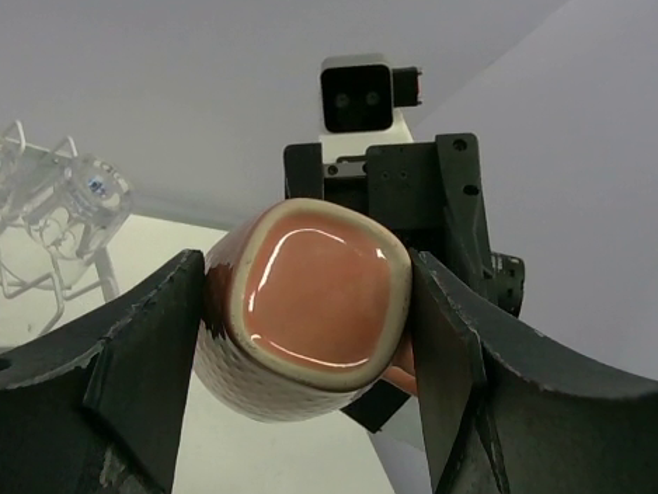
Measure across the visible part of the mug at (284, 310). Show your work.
Real span ≈ 5.1 cm
Opposite edges: (204, 310), (407, 310)
Span in pixels = 407 - 204 = 203 px
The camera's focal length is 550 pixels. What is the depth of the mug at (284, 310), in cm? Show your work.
Depth = focal length · real span / span in pixels = 550 · 5.1 / 203 = 13.8 cm
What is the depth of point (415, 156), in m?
0.291
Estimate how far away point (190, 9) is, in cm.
60.9
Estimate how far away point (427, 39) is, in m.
0.849
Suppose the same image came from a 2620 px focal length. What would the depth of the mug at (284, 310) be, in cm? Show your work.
Depth = focal length · real span / span in pixels = 2620 · 5.1 / 203 = 65.8 cm
